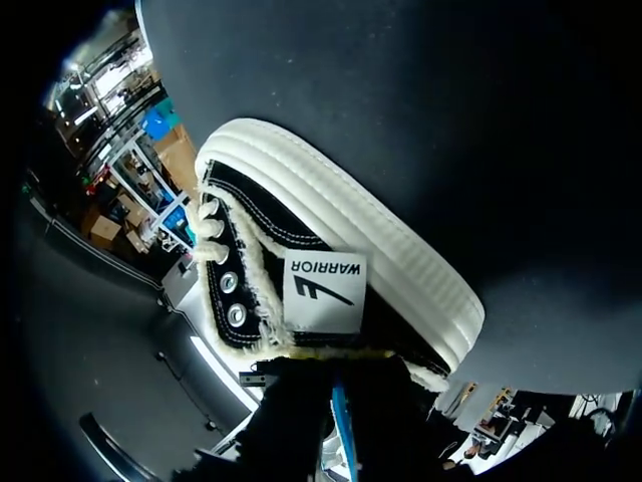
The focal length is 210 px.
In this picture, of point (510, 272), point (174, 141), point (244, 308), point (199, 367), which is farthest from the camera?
point (199, 367)

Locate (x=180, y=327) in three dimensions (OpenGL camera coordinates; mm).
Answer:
(-2346, -1094, -2443)

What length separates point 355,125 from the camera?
0.238 feet

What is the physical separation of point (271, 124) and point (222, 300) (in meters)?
0.10

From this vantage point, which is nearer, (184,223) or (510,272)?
(510,272)

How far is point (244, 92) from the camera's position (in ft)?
0.32

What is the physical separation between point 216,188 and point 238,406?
3117 millimetres

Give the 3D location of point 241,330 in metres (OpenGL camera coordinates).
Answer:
(-0.043, -0.035, -0.087)

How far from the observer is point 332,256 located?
0.09m

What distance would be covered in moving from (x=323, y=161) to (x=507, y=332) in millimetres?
144

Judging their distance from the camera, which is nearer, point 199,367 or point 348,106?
point 348,106

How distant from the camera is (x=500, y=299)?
0.08 metres

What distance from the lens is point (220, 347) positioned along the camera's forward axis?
0.274 feet

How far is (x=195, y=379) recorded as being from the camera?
2097mm

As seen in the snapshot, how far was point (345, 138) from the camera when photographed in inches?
3.23

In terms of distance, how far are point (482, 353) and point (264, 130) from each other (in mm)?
226

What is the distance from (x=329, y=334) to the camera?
0.284ft

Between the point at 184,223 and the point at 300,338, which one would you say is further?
the point at 184,223

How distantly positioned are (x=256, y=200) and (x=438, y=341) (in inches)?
4.45

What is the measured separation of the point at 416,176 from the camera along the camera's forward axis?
0.07 metres

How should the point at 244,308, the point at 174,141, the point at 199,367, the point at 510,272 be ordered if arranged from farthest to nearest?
the point at 199,367, the point at 174,141, the point at 244,308, the point at 510,272

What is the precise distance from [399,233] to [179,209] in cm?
287.9

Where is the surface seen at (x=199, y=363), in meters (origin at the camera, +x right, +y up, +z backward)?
(-1.912, -1.514, -2.252)
